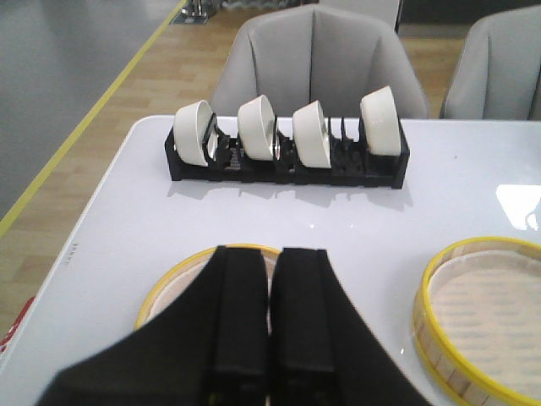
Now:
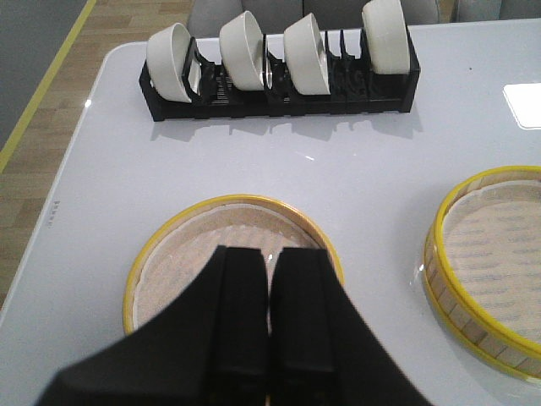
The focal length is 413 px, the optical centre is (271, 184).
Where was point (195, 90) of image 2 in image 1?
[212, 157]
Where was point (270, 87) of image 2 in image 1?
[278, 158]
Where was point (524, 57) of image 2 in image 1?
[503, 150]
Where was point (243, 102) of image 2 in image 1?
[253, 169]
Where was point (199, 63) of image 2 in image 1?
[217, 135]
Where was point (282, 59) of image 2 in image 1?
[290, 137]
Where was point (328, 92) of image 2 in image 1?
[329, 166]
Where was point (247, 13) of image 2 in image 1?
[263, 97]
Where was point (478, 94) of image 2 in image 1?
[462, 178]
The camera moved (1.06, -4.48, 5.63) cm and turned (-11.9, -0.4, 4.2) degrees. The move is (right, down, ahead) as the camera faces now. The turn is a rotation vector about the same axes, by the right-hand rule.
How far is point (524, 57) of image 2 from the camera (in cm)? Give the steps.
Same point in image 1: (503, 150)
Lens distortion: small
Corrected for the turn = (503, 150) rotated by (11.9, 0.4, -4.2) degrees = (511, 42)
Disparity in y = 42 - 57 = -15 px
Pixels from centre = 42 - 184 = -142 px
Depth = (focal length · move down - pixels from centre · move ahead) / disparity = (413 · (-4.48) - (-142) · 5.63) / (-15) = (-1850.24 - (-799.46)) / (-15) = -1050.78 / (-15) = 70.1 cm
